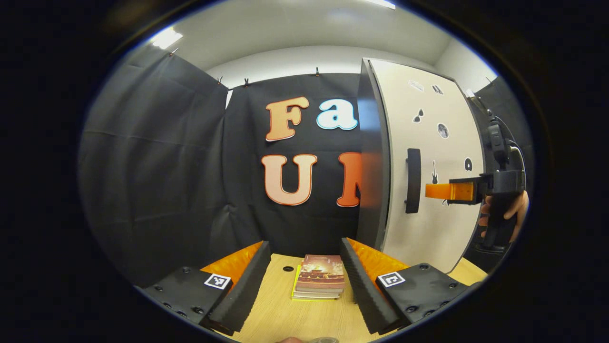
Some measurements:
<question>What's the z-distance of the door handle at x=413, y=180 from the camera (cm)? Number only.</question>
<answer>23.7</answer>
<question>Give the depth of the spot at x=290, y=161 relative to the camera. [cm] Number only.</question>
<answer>79.3</answer>
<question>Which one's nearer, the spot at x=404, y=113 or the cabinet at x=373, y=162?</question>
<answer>spot at x=404, y=113</answer>
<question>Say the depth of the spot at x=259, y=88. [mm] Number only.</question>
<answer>874</answer>
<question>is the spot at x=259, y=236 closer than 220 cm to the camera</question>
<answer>yes</answer>
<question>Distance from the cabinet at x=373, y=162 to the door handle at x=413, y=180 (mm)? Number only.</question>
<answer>180</answer>
